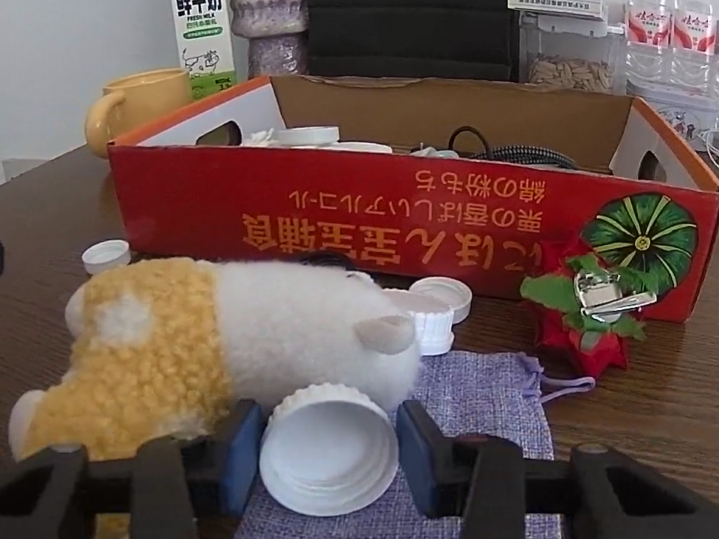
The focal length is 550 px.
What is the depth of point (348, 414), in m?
0.137
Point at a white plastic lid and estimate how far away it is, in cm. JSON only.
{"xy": [330, 445], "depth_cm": 13.9}
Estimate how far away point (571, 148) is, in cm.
41.4
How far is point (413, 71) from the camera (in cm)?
61.0
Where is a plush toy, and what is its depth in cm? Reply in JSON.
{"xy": [179, 338], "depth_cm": 15.5}
